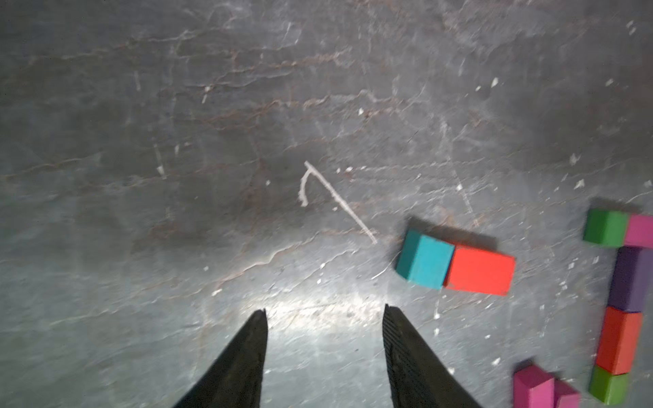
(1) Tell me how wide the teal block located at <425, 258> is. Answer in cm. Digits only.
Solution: 3.3
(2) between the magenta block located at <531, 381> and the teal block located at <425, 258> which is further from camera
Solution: magenta block
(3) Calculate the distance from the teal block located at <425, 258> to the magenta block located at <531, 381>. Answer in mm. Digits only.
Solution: 171
